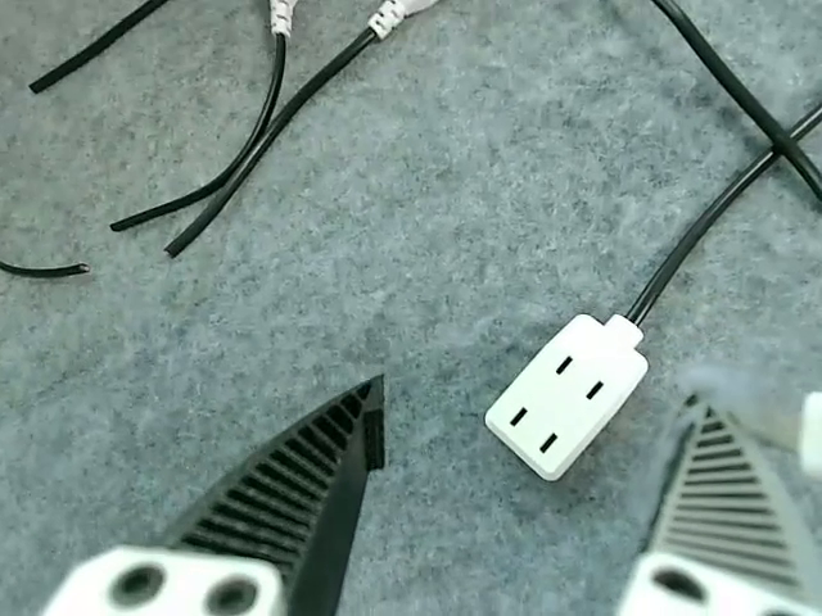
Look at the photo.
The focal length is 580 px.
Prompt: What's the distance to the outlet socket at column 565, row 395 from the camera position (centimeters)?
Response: 18.0 cm or so.

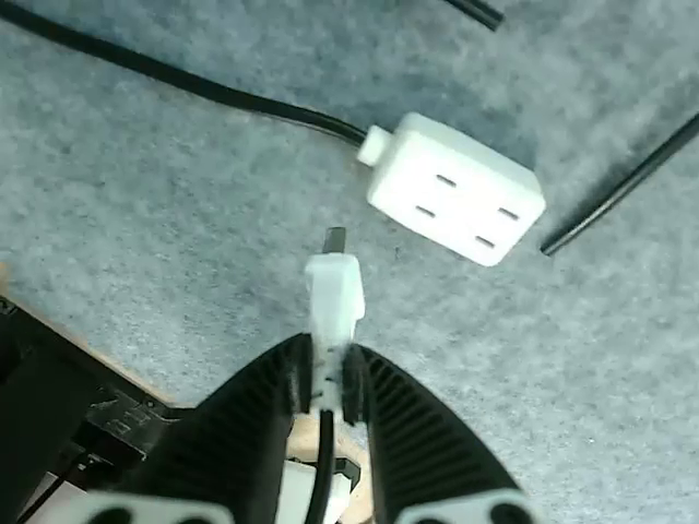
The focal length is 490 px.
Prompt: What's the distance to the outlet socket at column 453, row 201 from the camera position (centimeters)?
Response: 14.6 cm or so.

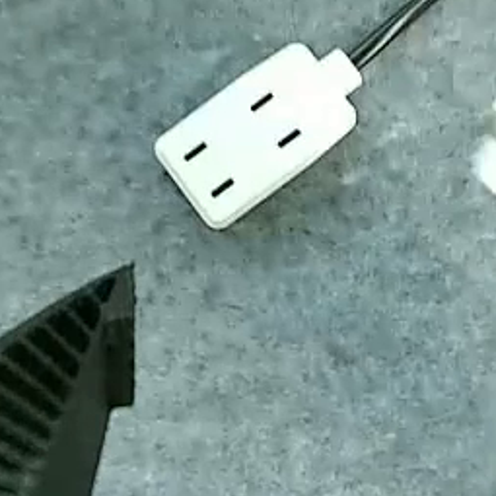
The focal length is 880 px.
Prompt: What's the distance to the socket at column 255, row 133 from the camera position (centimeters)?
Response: 22.9 cm or so.

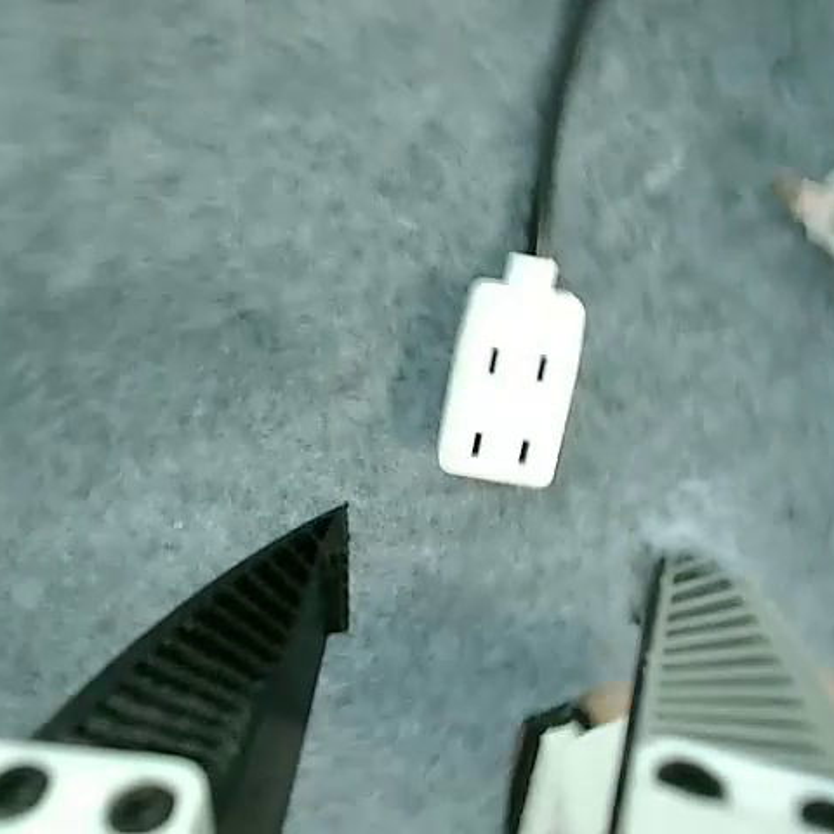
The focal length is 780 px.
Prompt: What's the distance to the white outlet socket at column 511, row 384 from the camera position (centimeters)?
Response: 19.1 cm or so.

